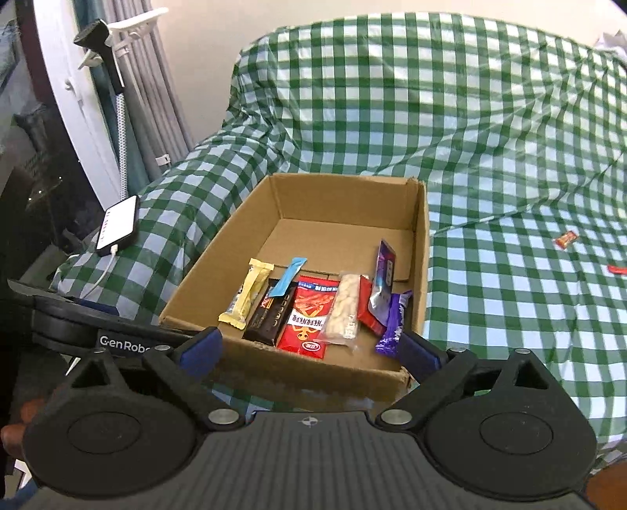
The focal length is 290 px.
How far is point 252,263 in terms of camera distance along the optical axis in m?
0.450

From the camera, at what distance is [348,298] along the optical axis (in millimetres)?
372

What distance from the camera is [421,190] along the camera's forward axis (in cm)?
42.3

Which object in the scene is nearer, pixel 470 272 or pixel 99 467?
pixel 99 467

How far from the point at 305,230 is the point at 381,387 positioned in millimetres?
354

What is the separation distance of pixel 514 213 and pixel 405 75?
395mm

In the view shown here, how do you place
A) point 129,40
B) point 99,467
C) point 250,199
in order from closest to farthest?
point 99,467 → point 250,199 → point 129,40

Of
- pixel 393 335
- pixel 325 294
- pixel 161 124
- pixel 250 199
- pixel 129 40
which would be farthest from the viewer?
pixel 161 124

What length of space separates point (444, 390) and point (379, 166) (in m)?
0.652

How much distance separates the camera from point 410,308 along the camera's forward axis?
35.4 centimetres

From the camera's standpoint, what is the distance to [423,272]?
0.296m

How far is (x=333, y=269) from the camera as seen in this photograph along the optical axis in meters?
0.456

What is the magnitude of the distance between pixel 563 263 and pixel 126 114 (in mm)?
1136

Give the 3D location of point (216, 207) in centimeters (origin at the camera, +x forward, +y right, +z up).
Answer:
(50.6, -17.1, 9.9)

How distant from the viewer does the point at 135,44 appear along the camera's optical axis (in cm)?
61.5

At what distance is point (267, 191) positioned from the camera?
51.3 centimetres

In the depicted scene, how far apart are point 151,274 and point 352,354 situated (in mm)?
295

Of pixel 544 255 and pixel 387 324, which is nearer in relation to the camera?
pixel 387 324

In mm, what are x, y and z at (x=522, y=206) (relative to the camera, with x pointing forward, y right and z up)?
(507, 460, 121)

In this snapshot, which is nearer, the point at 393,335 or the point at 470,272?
the point at 393,335

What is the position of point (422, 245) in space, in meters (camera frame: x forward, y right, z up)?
(0.354, 0.141, 0.022)

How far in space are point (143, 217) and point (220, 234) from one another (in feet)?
0.497

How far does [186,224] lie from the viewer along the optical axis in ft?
1.468
